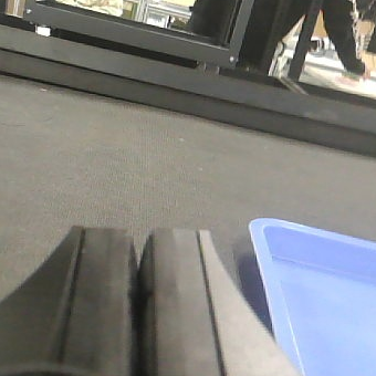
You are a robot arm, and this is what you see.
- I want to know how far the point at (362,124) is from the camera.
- 99 centimeters
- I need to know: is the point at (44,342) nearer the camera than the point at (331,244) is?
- yes
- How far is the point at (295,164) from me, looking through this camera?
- 86 centimeters
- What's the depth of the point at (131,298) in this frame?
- 9 centimeters
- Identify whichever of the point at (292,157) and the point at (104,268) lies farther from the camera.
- the point at (292,157)
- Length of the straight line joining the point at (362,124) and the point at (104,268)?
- 96 centimeters
